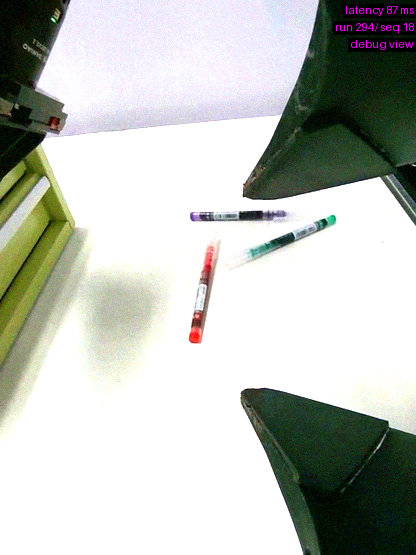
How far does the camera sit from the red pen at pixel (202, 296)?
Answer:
approximately 30.5 centimeters
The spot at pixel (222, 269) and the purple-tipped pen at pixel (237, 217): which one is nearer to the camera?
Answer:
the spot at pixel (222, 269)
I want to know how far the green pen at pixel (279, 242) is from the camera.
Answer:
approximately 35.5 centimeters
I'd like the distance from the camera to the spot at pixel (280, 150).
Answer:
approximately 9.8 centimeters
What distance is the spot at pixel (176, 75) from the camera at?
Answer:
approximately 62.4 centimeters
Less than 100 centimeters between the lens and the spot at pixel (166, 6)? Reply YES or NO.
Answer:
YES
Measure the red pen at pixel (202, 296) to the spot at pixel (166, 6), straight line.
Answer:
approximately 53.7 centimeters
